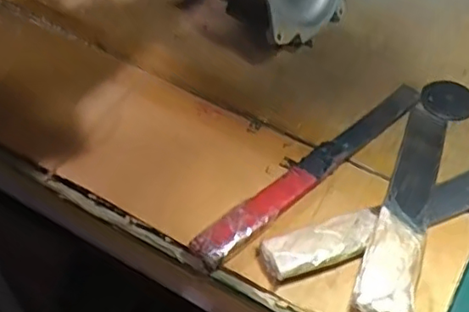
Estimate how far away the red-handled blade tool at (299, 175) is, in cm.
45.1
